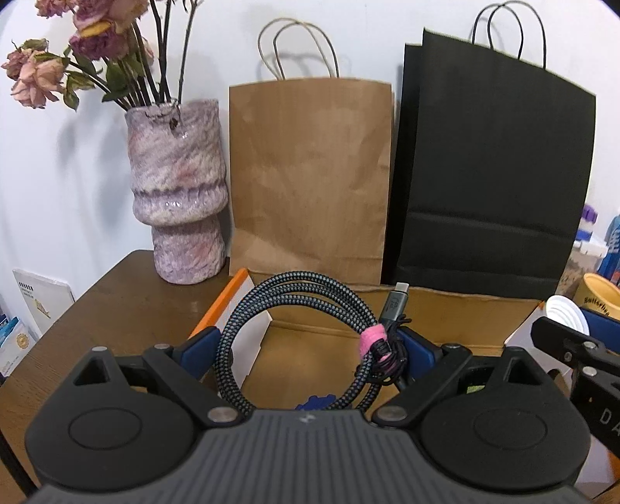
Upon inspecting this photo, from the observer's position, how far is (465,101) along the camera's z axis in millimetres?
230

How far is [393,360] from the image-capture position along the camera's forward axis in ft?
0.405

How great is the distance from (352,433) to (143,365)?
0.233 ft

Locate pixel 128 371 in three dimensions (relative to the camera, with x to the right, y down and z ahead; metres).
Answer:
(-0.061, 0.038, 0.079)

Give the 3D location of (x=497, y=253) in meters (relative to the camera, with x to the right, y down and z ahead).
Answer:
(0.227, -0.007, 0.294)

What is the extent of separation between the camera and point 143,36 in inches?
12.00

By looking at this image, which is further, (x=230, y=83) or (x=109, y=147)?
(x=109, y=147)

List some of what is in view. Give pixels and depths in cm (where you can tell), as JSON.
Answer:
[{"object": "vase", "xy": [176, 186], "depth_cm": 30.1}, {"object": "coiled cable", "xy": [295, 310]}, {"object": "open cardboard box", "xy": [446, 306], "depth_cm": 26.6}]

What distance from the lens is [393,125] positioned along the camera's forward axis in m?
0.330

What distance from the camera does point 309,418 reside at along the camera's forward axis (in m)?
0.059

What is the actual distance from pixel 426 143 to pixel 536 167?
142mm

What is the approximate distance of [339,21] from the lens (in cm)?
28.7

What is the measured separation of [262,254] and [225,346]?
0.257 m

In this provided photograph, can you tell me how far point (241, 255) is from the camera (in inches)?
15.55

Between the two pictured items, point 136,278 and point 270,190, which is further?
point 136,278

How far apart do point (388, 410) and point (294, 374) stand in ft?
0.693

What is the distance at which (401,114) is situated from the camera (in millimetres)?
308

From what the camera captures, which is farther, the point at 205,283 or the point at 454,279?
the point at 205,283
